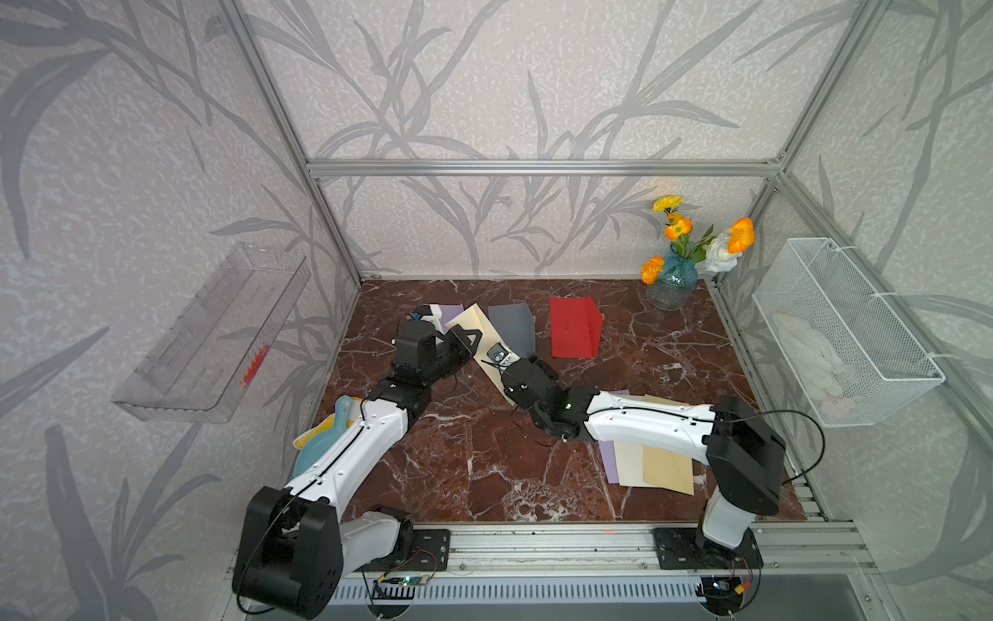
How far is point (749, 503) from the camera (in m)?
0.470
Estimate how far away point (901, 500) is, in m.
0.686
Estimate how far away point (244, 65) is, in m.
0.766
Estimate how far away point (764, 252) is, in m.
1.071
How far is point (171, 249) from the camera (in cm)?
62.1
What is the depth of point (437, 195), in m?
1.050
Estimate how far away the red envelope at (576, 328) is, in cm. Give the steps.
Edges: (551, 329), (602, 327)
True span ≈ 14.7 cm
Apparent span = √((602 - 551)² + (329 - 327)²) = 51 px
Focal length ≈ 380 px
Distance from the camera = focal length · true span / apparent span = 380 · 14.7 / 51 = 109.5 cm
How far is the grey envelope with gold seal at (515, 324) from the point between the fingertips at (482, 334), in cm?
30.2
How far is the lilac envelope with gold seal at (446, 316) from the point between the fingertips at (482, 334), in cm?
8.7
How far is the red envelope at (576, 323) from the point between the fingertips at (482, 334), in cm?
38.8
